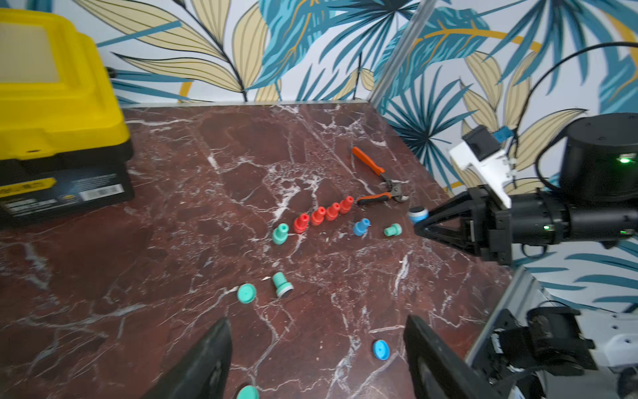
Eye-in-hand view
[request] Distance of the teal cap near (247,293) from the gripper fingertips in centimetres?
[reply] 28.7
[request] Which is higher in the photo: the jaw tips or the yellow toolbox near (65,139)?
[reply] the yellow toolbox near (65,139)
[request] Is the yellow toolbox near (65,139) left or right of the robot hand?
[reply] left
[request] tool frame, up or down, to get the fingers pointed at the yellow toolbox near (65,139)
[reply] up
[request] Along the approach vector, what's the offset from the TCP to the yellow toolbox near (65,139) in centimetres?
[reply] 16.5
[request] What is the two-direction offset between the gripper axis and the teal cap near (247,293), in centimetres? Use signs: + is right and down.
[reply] (-11.1, 19.0)
